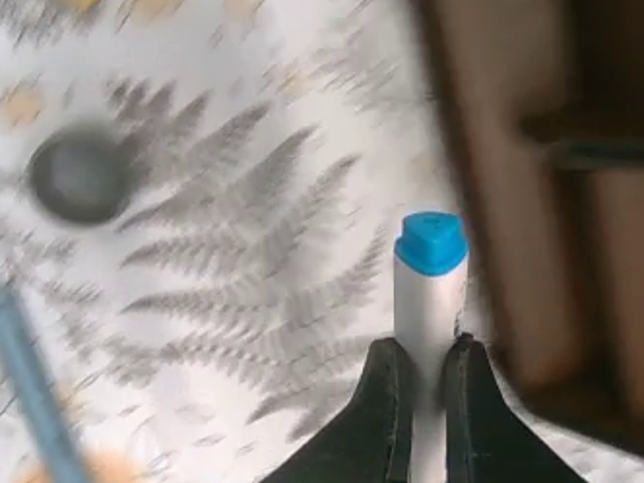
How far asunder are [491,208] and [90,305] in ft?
0.491

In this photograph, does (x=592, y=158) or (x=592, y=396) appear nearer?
(x=592, y=158)

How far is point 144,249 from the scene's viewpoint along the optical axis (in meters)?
0.289

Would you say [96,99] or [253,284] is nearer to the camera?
[96,99]

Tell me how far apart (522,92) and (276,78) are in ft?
0.290

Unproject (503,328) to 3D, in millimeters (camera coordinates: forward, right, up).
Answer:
(286, 70, -33)

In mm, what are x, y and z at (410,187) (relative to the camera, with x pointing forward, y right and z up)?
(297, 35, 21)

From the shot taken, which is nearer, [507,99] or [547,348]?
[507,99]

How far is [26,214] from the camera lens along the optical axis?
281mm

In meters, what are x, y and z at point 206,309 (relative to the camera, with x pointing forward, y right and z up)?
(0.299, -0.043, -0.026)

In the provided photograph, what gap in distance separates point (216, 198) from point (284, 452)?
111 millimetres

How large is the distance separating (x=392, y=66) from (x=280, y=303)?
0.100m

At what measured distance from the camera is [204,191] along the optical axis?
28.6 centimetres

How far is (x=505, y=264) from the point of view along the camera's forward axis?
265 mm

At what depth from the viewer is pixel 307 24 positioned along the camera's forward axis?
275mm

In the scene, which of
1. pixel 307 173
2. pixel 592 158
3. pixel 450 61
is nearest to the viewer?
pixel 592 158

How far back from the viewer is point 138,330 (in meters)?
0.298

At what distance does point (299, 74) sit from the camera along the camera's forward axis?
0.916ft

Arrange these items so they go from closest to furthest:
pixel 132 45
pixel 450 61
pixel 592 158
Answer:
pixel 592 158
pixel 450 61
pixel 132 45

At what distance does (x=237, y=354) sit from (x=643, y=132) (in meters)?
0.176

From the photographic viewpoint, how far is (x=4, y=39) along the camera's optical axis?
264 mm

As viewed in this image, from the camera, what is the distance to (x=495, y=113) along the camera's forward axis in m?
0.247

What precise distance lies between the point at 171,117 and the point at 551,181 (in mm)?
134
